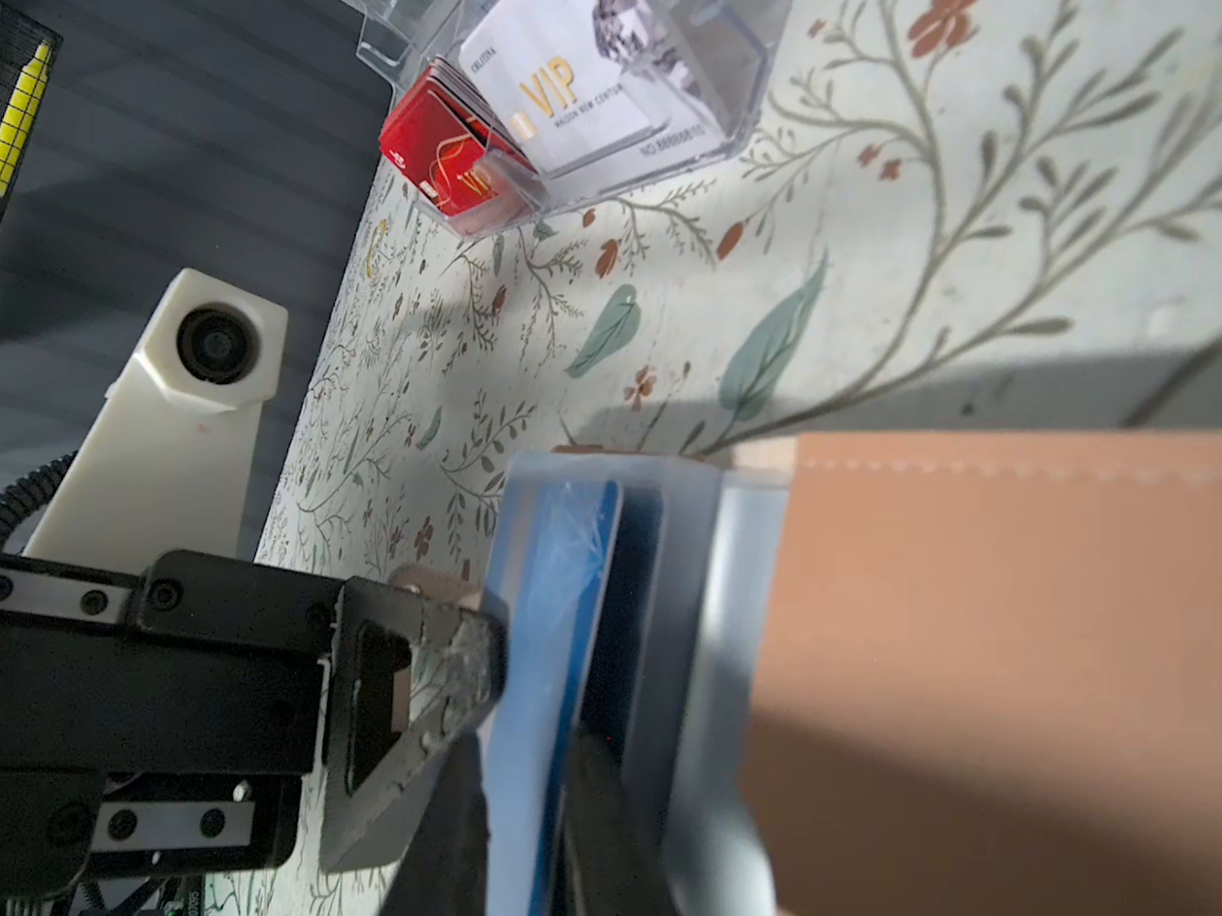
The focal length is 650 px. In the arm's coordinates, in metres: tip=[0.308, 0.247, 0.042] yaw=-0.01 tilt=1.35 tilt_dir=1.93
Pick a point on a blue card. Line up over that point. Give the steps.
Blue card: pixel (552, 637)
Spot straight below the gripper: (655, 790)
Error right in the picture ≈ -0.002 m
Error up in the picture ≈ 0.020 m
Picture right, in the arm's axes = (cos(yaw), sin(yaw)) = (cos(-0.01), sin(-0.01)) = (1.000, -0.010)
Picture up, in the arm's axes = (-sin(yaw), cos(yaw)) = (0.010, 1.000)
Move = error right × picture right + error up × picture up = -0.002 × (1.000, -0.010) + 0.020 × (0.010, 1.000) = (-0.002, 0.020) m
Goal = tip + move = (0.308, 0.247) + (-0.002, 0.020) = (0.306, 0.267) m
Length of the move = √((-0.002)² + 0.020²) = 0.02010 m
Already lined up (within 0.02 m)? 0.02010 ≥ 0.02, so no
